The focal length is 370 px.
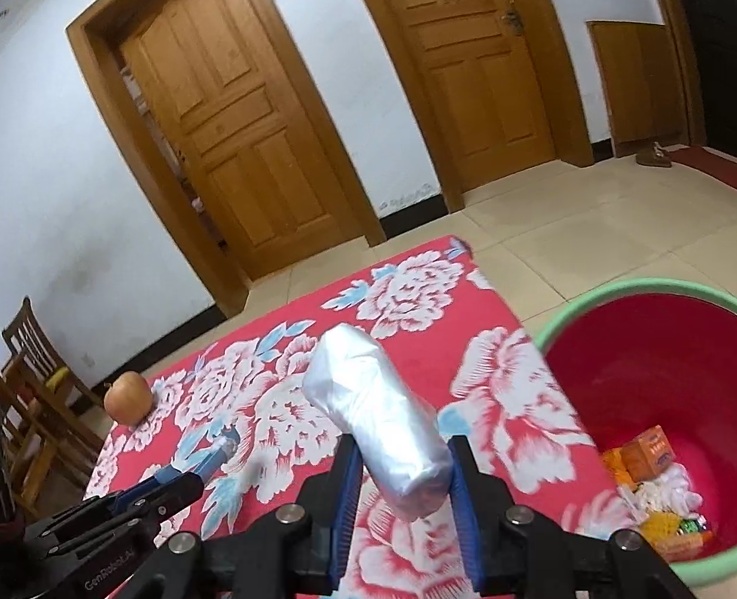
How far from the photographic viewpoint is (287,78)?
158.9cm

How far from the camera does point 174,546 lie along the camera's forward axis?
0.190 feet

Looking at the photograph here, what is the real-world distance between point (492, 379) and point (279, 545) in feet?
0.652

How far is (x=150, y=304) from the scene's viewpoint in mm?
1859

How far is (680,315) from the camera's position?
0.233 metres

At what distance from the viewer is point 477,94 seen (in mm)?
1780

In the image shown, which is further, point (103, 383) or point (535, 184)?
point (103, 383)

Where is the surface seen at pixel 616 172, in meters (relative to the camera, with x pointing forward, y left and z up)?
(1.618, -1.335, 0.769)

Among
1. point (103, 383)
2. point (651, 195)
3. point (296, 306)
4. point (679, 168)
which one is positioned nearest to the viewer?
point (296, 306)

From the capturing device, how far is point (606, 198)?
1.423m

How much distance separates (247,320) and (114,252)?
88.4 centimetres

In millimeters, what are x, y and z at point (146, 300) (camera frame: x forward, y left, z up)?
(1843, 1281, 38)

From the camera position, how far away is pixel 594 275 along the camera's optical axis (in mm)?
1065

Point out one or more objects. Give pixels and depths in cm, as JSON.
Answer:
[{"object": "silver wrapped roll", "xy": [371, 398], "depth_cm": 11.3}]

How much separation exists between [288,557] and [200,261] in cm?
196.7

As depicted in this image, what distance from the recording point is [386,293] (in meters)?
0.377

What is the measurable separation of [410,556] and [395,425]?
0.362ft

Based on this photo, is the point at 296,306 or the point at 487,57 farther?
the point at 487,57
